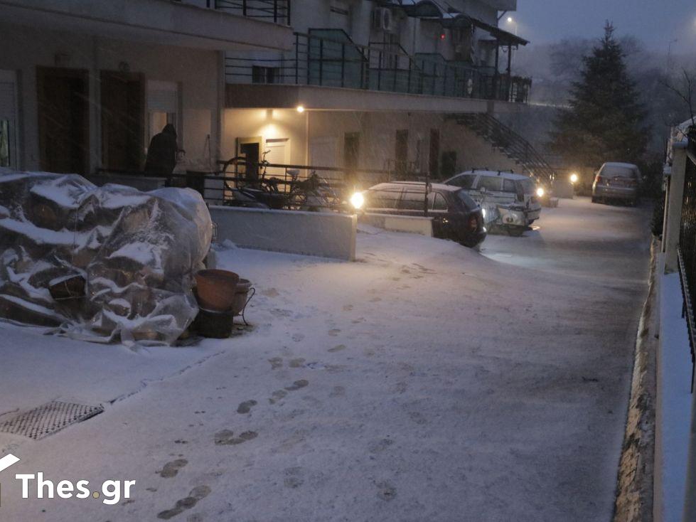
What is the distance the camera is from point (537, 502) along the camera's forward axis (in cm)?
492

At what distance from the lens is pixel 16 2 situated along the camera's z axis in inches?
389

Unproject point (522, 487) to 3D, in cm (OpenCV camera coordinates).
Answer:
(110, 142, 512)

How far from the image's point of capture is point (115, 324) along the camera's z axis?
7.97 metres

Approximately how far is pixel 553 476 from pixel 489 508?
0.66 m

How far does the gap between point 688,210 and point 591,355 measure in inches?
87.0

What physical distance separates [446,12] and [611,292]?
996 inches

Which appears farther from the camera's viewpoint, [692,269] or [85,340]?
[85,340]

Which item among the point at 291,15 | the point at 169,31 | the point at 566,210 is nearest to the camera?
the point at 169,31

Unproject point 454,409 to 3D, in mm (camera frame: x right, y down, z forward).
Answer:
(859, 1200, 6558)

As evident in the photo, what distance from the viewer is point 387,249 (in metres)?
14.5

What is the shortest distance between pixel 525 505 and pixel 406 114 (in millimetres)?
29306

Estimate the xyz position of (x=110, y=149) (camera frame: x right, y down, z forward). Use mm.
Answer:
(-4385, -2055, 15099)

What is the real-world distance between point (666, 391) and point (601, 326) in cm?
577

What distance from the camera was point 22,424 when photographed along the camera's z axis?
5867 mm

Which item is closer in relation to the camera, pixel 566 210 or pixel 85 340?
pixel 85 340

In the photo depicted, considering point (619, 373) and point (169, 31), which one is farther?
point (169, 31)

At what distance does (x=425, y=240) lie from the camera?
52.1ft

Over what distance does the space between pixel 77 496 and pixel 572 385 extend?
4.33 metres

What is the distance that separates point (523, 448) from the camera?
5.75 meters

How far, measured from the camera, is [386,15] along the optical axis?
29.0 m

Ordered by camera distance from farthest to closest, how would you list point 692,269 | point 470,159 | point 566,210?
point 470,159 > point 566,210 > point 692,269

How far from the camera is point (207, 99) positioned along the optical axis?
17766mm
